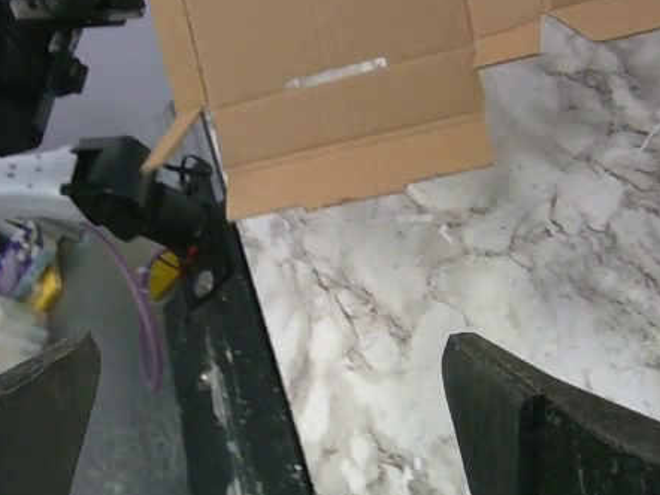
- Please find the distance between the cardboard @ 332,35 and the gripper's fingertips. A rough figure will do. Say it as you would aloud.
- One hundred seventy-six millimetres.
